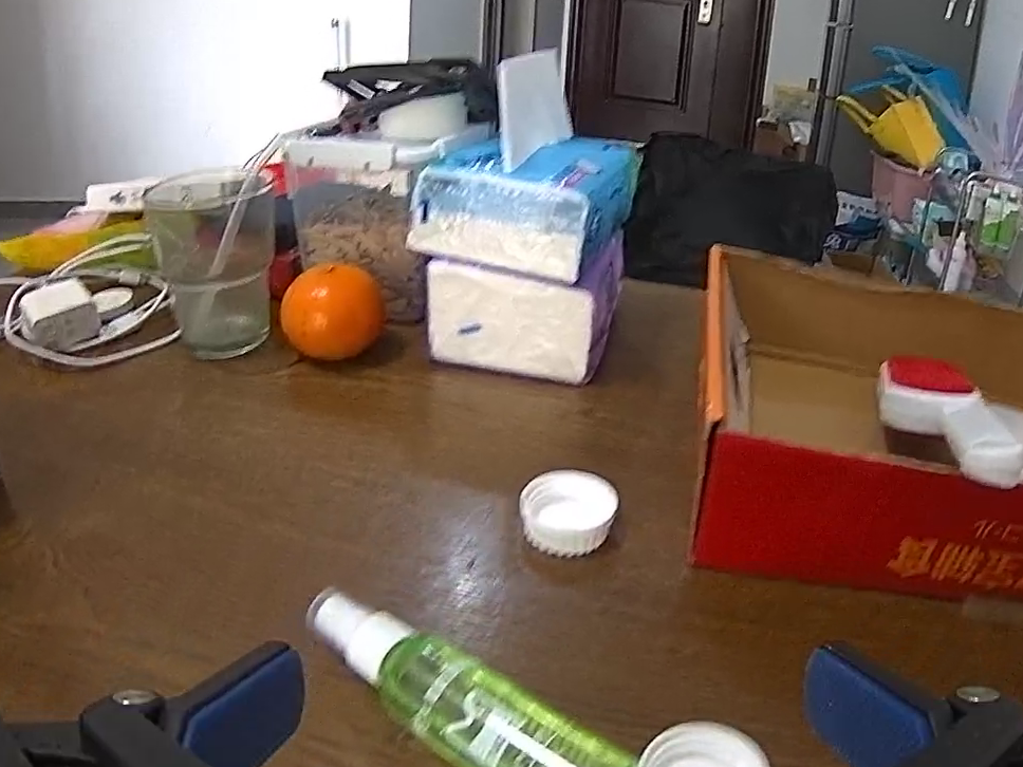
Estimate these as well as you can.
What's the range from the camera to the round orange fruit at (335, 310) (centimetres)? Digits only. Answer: 44.8
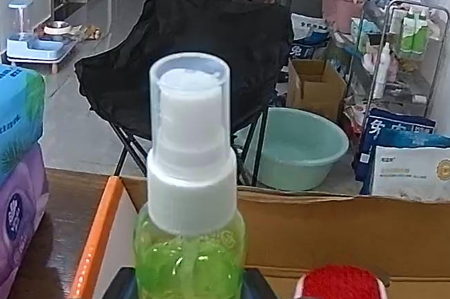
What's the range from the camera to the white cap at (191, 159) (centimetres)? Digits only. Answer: 10.9
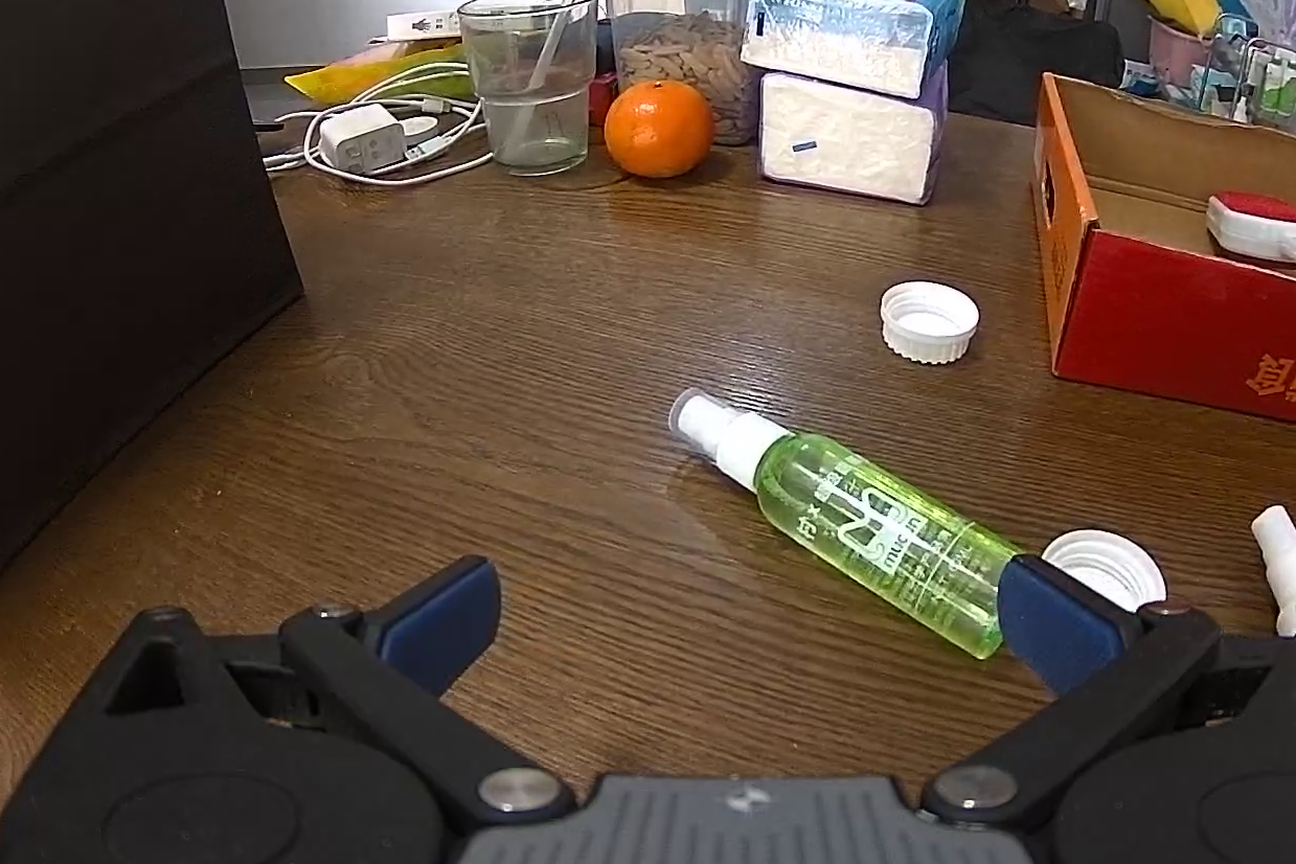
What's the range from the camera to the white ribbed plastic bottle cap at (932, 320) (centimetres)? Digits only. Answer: 32.3
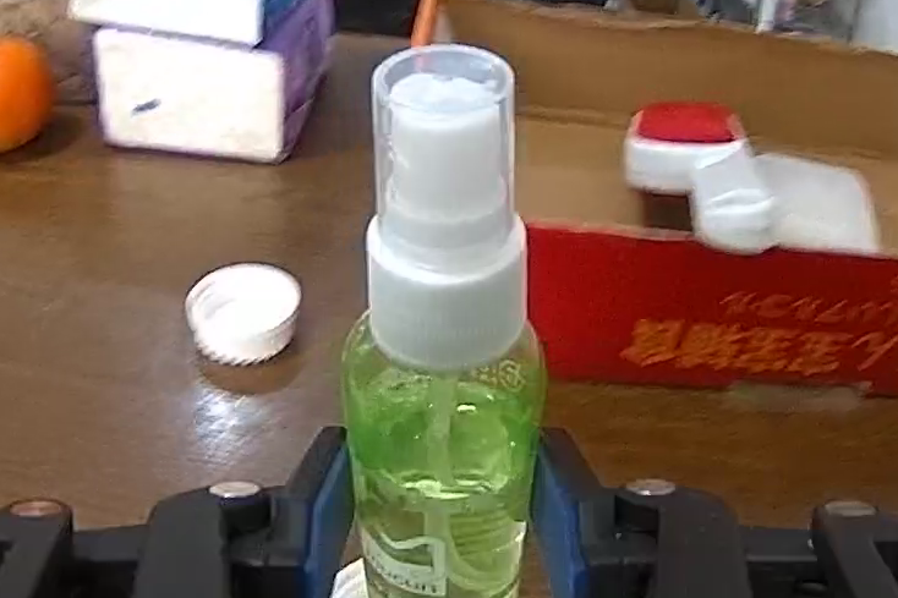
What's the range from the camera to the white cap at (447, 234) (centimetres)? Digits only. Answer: 10.9
